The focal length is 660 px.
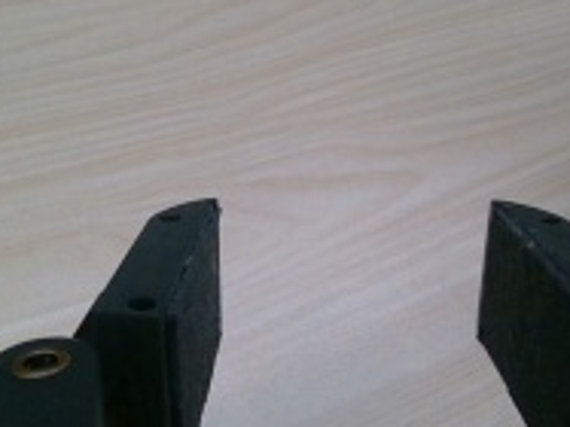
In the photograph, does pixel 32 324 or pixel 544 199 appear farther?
pixel 544 199

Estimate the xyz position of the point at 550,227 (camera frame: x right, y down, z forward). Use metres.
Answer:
(0.042, 0.002, 0.102)

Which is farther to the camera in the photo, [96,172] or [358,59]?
[358,59]

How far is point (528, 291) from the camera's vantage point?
3.77 inches

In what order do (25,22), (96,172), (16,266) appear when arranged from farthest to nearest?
1. (25,22)
2. (96,172)
3. (16,266)

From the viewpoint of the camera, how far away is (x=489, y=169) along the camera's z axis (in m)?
0.273

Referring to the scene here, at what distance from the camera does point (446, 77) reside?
1.027ft

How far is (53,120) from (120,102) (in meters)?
0.028

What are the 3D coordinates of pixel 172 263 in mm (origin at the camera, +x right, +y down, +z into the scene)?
(-15, 7, 92)

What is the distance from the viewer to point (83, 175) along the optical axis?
0.250m

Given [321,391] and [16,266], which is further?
[16,266]

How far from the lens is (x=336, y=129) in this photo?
28.0cm

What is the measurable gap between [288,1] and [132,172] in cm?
14.0

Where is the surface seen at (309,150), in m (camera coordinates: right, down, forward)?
(0.010, -0.025, 0.270)

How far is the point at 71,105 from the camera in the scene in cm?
27.5

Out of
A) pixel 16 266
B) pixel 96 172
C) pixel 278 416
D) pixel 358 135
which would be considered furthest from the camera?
pixel 358 135

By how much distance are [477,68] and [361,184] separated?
0.343ft

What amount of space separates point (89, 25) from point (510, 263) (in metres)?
0.258

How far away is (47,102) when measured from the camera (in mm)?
274

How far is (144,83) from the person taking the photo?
0.288 metres

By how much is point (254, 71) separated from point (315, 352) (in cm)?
14.3

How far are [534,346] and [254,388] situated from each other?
119 millimetres

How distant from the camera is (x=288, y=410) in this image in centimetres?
19.4
